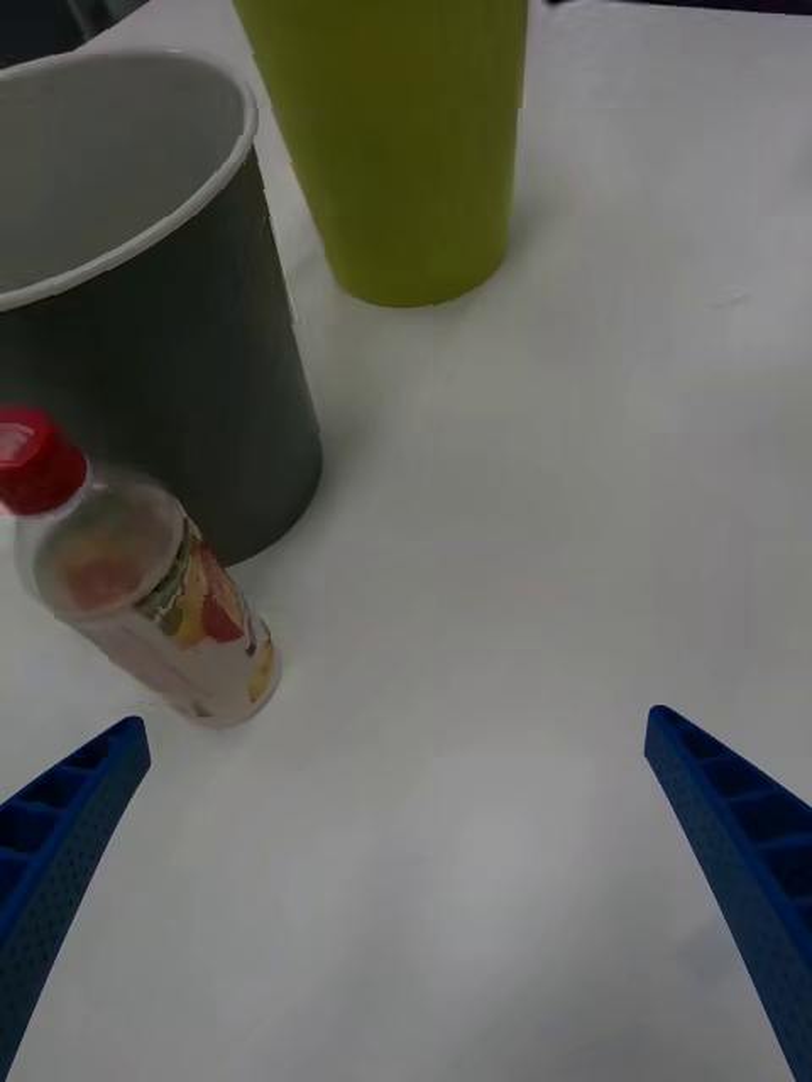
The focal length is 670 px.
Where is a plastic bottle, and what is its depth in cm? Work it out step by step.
Pixel: (139, 592)
Opposite edges: (76, 628), (176, 500)
Size in the image = √((176 - 76)² + (628 - 500)²) = 162 px
Actual size ≈ 6.5 cm
Distance from the camera = focal length × actual size / size in the image = 670 × 6.5 / 162 = 26.9 cm
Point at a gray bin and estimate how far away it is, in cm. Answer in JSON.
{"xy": [142, 323], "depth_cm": 26.4}
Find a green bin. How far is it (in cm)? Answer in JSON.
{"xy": [391, 136], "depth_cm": 42.0}
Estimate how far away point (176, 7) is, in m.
0.942
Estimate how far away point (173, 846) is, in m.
0.348
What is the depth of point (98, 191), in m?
0.375
